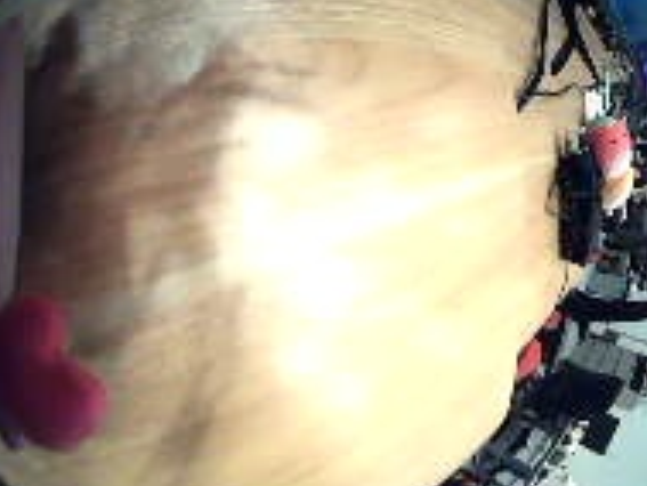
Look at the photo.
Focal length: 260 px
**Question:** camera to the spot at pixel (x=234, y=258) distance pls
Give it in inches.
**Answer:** Looks like 3.8 inches.

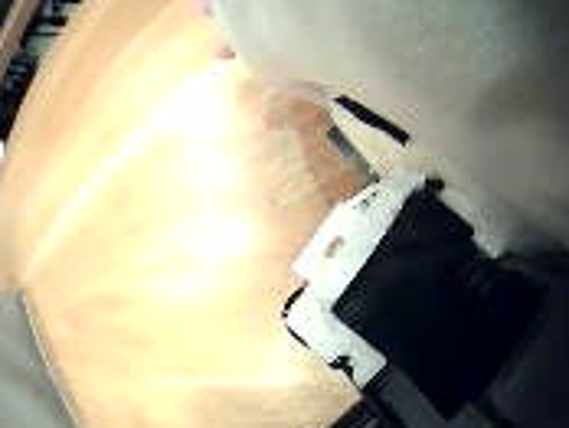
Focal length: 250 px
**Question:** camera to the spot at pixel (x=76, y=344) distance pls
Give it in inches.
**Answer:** Looks like 7.3 inches.

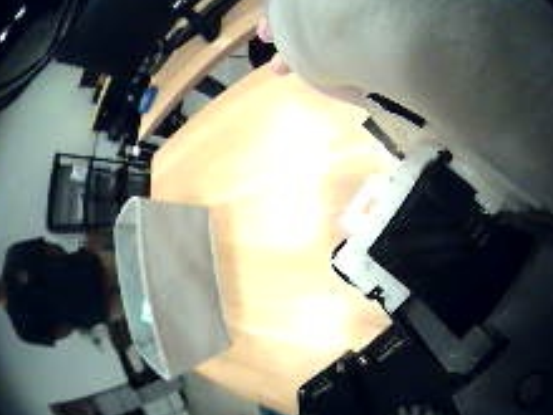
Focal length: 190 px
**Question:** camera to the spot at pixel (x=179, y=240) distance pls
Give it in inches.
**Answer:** Looks like 13.1 inches.

